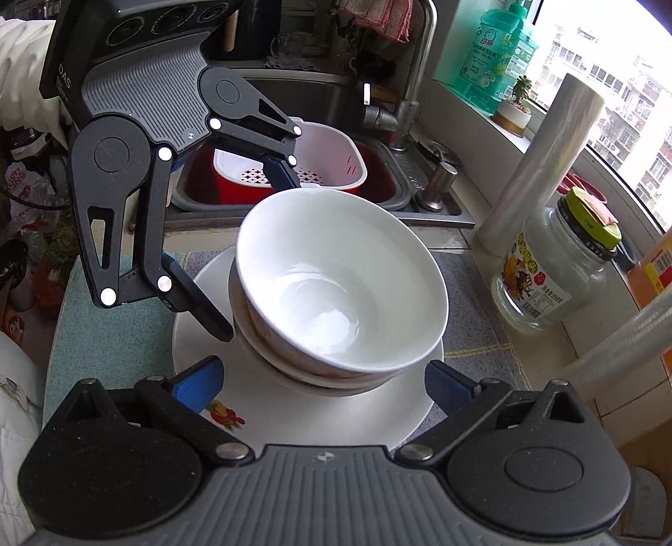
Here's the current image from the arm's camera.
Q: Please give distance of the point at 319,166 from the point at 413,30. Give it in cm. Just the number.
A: 30.0
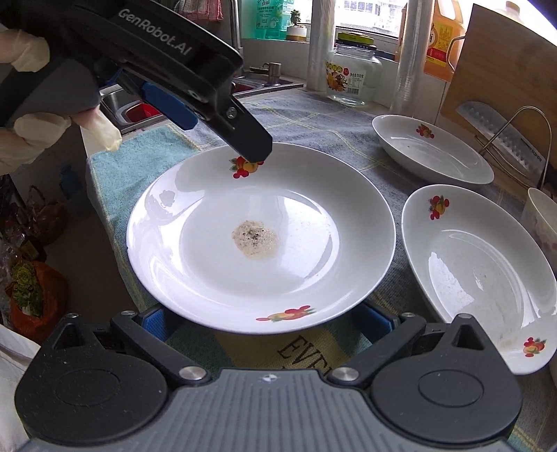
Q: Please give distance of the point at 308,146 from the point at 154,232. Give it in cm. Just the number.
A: 19.5
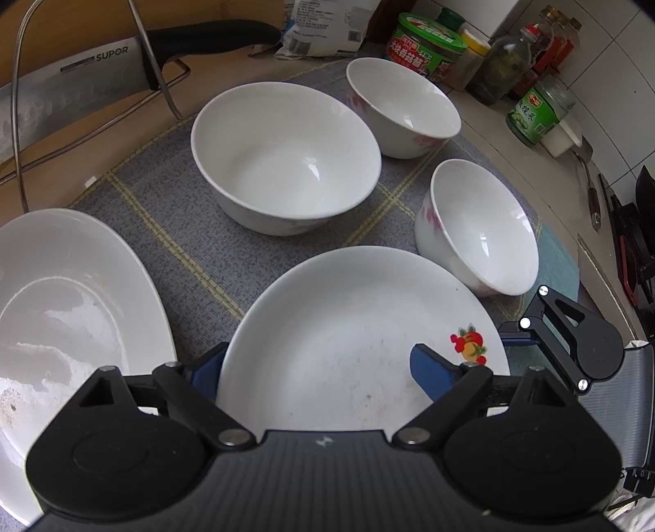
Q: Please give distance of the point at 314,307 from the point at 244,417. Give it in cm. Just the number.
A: 6.9
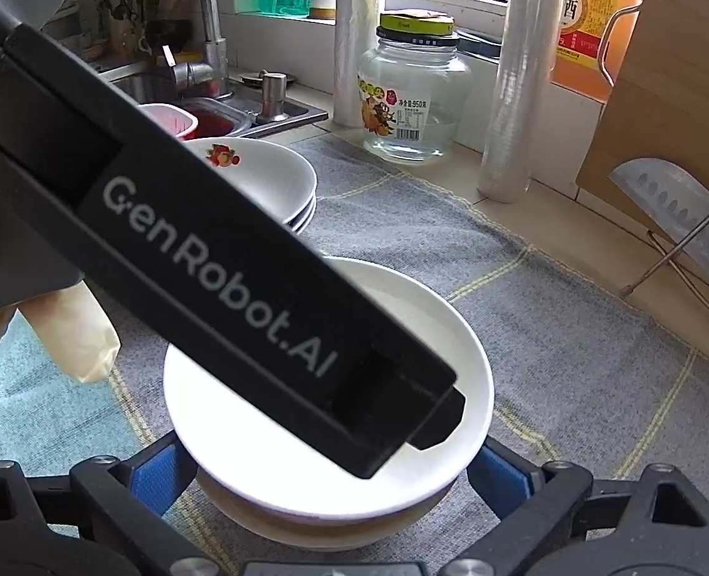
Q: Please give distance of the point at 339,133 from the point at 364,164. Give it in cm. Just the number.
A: 9.7
